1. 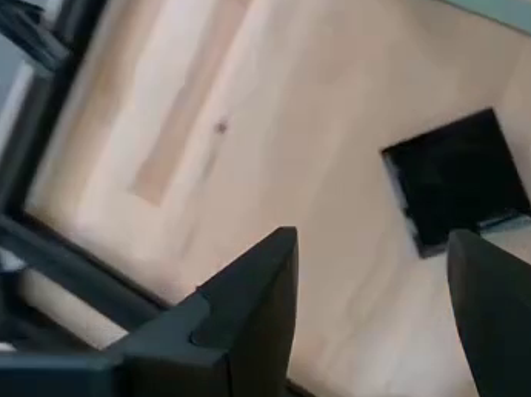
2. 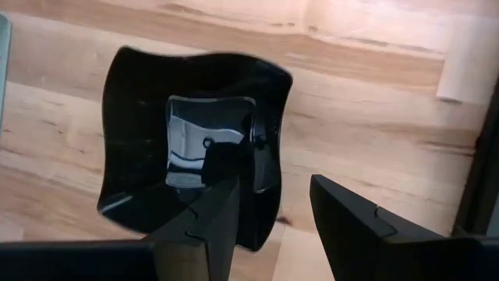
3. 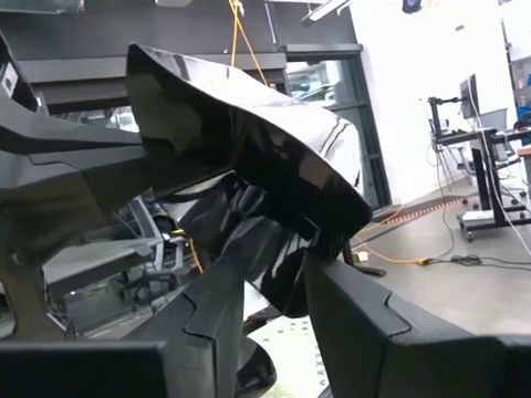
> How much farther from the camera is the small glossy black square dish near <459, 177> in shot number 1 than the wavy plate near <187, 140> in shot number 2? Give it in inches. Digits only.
4.4
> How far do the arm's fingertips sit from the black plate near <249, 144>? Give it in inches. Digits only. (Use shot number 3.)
1.5
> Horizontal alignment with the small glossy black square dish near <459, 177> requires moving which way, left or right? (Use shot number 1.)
right
